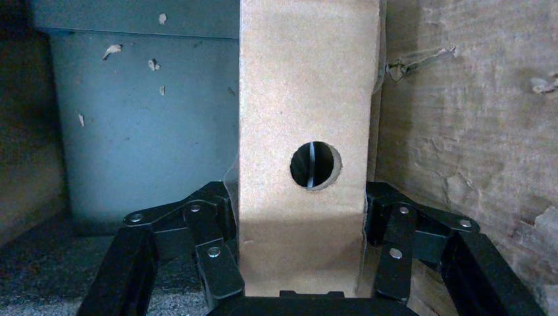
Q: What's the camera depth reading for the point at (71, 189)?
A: 25.5cm
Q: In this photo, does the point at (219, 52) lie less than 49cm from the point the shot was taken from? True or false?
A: True
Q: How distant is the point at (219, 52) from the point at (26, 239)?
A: 22.9cm
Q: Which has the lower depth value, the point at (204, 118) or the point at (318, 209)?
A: The point at (318, 209)
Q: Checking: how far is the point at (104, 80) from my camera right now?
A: 23.7cm
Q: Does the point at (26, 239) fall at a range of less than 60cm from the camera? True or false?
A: True
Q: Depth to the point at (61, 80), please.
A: 23.2cm
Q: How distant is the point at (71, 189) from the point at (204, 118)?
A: 13.5cm
